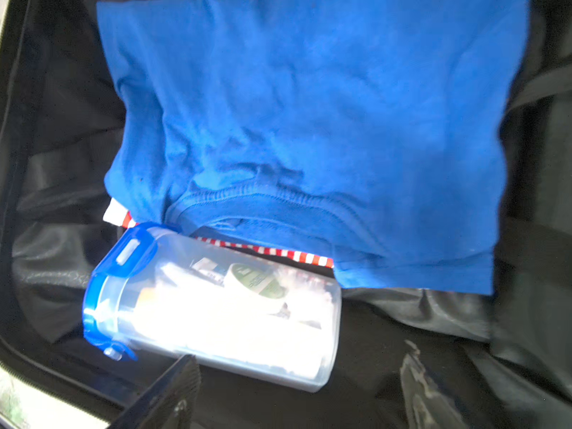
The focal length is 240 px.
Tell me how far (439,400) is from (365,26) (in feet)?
0.539

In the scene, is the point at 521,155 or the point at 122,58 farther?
the point at 122,58

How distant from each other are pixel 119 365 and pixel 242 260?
0.316ft

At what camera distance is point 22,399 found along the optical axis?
337mm

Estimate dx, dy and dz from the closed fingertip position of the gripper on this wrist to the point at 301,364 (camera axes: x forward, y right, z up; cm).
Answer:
(6.2, 0.9, -3.6)

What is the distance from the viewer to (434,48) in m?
0.115

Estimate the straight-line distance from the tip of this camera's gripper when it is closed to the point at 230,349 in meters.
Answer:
0.079

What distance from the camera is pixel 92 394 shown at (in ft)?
0.432

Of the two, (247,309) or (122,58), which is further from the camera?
(122,58)

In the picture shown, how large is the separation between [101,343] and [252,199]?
0.136 meters

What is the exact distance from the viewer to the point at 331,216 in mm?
146

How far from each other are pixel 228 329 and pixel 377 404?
0.109 meters

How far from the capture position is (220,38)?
17.4 centimetres

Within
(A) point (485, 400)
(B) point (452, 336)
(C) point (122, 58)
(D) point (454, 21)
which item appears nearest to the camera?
(D) point (454, 21)

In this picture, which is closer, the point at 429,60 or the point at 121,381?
the point at 429,60

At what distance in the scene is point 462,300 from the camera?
0.461 feet

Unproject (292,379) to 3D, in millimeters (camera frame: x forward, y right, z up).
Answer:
(153, 5, -103)

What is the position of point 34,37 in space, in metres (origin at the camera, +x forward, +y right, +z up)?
(0.178, -0.170, 0.113)

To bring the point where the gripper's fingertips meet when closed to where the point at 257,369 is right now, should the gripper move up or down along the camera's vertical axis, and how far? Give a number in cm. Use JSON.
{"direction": "down", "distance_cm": 4.0}

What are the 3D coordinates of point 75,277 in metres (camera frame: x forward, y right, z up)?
(0.187, -0.161, -0.046)

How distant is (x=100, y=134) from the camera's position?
0.206 meters

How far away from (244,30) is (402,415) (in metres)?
0.254

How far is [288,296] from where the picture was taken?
15.9cm

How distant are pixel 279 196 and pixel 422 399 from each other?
0.392 feet

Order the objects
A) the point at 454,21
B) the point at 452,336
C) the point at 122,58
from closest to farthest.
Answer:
the point at 454,21 → the point at 452,336 → the point at 122,58

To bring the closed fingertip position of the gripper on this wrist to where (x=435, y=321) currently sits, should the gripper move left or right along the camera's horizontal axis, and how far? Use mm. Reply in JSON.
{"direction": "right", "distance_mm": 96}

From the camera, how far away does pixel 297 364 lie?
15.3cm
